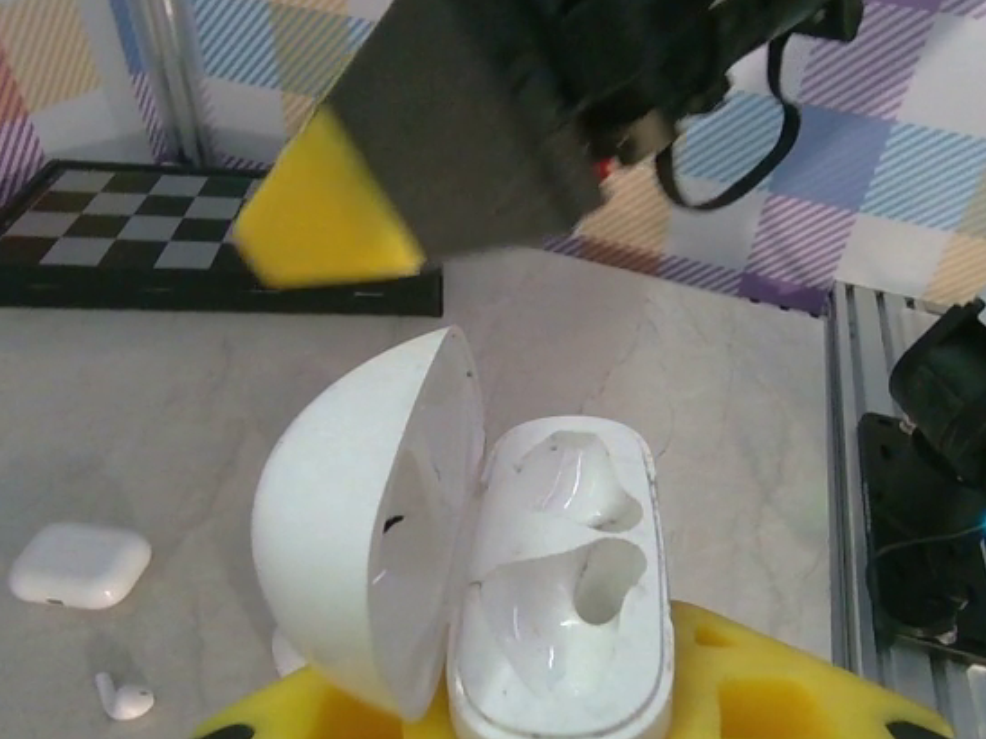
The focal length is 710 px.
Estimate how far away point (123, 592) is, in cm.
36.0
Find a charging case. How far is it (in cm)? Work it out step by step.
Position in the image: (557, 631)
Opposite edges: (296, 418), (669, 695)
Apparent size = sqrt((669 - 296)^2 + (695 - 418)^2) = 465 px
Physical size: about 4.1 cm
Distance = focal length * physical size / apparent size = 710 * 4.1 / 465 = 6.3 cm
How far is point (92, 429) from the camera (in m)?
0.454
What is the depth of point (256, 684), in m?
0.341
